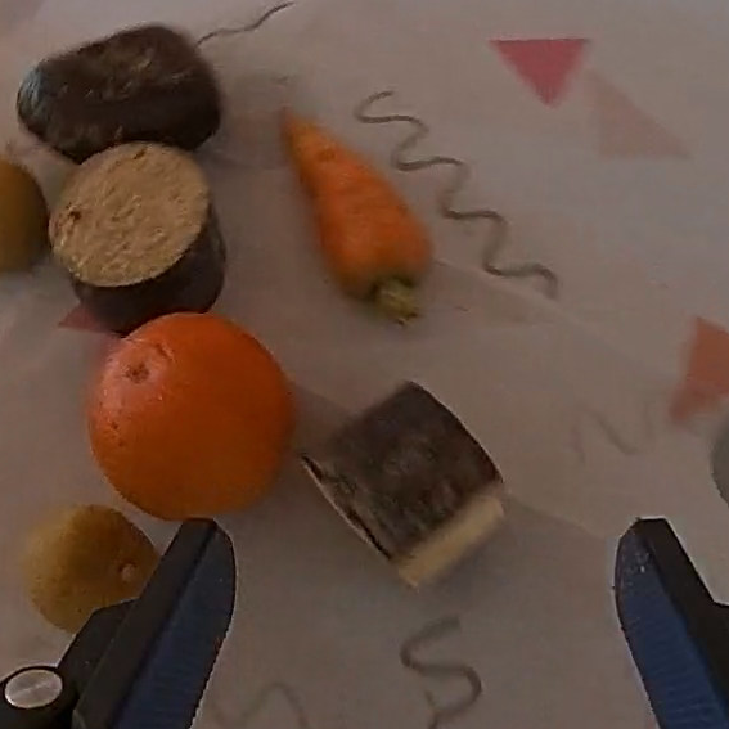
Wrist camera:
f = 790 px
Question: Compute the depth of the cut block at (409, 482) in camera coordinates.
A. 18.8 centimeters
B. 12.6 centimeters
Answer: B

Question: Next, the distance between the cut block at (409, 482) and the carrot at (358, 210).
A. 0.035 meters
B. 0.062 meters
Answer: B

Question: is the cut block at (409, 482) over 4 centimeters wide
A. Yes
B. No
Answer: B

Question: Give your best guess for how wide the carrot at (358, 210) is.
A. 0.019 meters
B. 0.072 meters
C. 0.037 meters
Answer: A

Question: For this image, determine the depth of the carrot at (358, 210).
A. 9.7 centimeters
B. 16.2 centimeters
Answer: B

